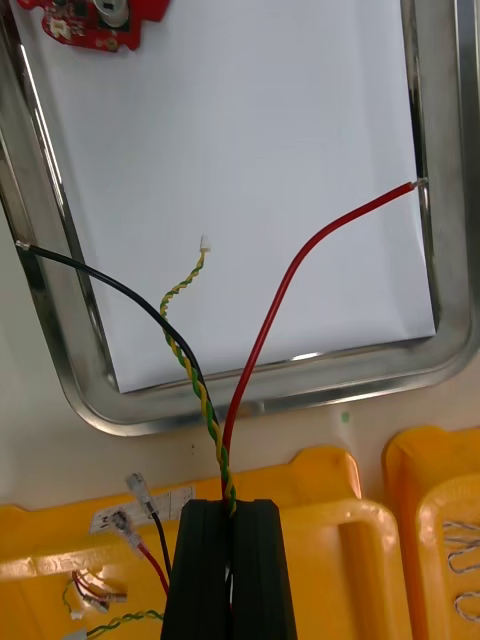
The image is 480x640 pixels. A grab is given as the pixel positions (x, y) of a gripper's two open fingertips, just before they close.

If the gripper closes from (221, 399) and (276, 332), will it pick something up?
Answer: Yes

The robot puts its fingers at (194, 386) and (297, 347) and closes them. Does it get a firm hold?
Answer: No

